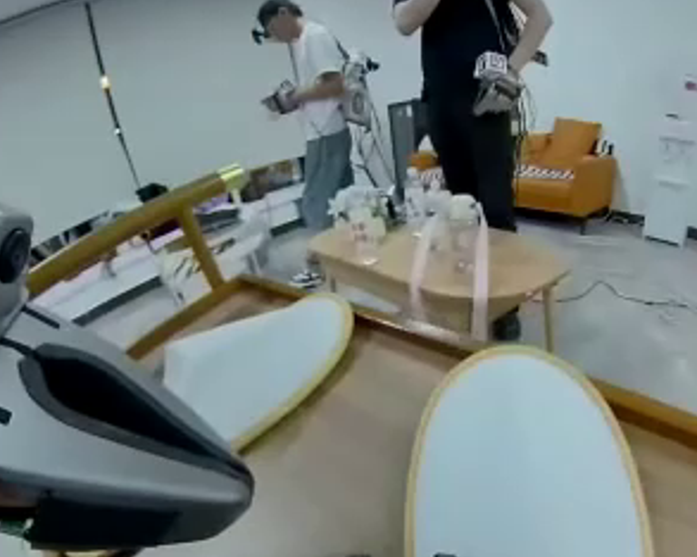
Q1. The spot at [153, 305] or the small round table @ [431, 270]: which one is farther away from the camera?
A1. the spot at [153, 305]

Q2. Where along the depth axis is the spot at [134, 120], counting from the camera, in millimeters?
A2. 2984 mm

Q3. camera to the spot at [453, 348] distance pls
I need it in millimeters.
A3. 239 mm

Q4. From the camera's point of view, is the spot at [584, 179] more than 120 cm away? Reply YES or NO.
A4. YES

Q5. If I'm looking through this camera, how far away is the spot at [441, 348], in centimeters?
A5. 24.7 cm

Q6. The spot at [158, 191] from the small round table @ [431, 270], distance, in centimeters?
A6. 273.7 cm

